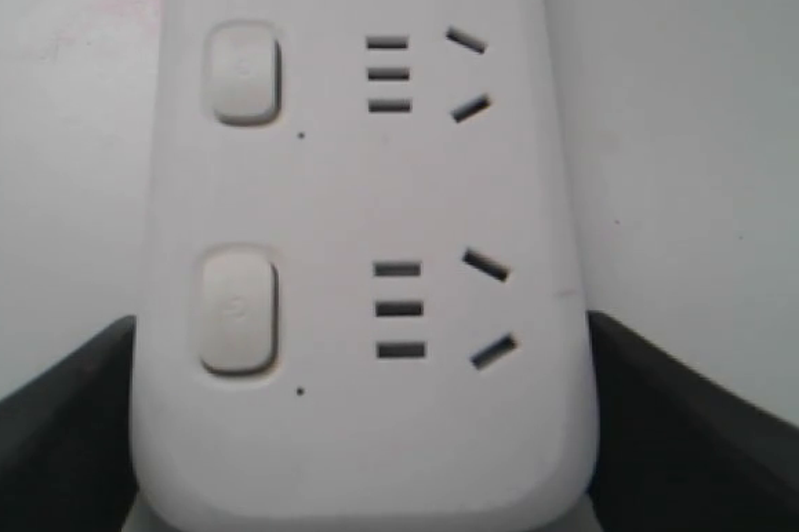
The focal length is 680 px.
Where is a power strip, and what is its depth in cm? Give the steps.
Location: (362, 368)
Endpoints: (148, 226), (570, 226)
Span in pixels = 570 - 148 = 422 px
Real span ≈ 6.6 cm
Distance = focal length * real span / span in pixels = 680 * 6.6 / 422 = 10.6 cm
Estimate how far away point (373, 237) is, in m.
0.10
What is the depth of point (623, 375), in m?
0.10
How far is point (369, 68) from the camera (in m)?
0.11
